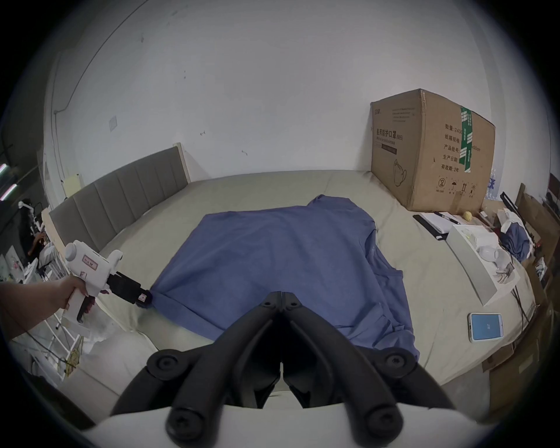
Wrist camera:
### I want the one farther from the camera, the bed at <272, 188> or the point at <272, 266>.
the bed

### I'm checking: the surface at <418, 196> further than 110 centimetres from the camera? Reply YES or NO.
NO

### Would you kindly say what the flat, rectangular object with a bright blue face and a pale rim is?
It looks like a smartphone with its screen lit.

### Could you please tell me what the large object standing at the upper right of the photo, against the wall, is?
A cardboard box

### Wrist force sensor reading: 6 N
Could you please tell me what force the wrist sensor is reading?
The wrist force sensor is reading 6 N.

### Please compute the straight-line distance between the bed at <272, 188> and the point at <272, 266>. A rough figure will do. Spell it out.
fifty-six centimetres

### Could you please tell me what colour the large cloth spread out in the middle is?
Blue

